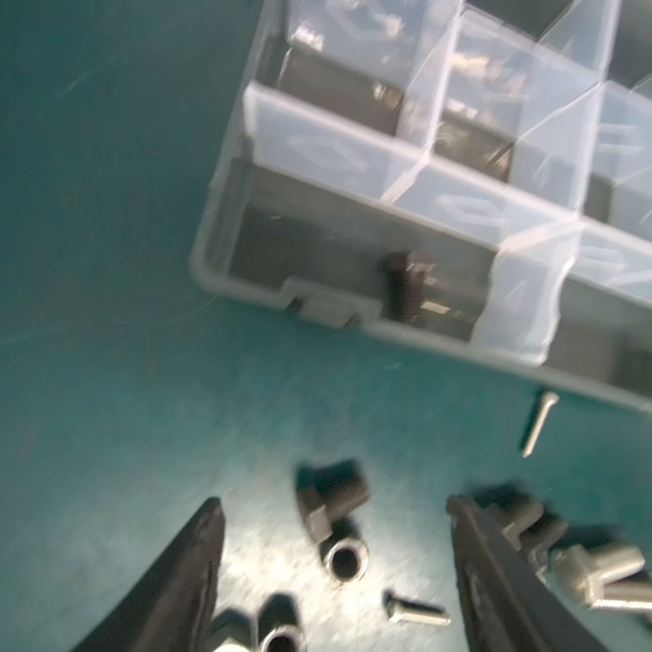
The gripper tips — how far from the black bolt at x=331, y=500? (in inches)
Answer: 3.3 inches
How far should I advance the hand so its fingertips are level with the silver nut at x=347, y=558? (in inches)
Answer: 2.0 inches
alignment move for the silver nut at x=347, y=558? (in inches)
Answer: 0.3 inches right, 3.6 inches down
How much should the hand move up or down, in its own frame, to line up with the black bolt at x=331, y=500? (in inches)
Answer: 2.4 inches down
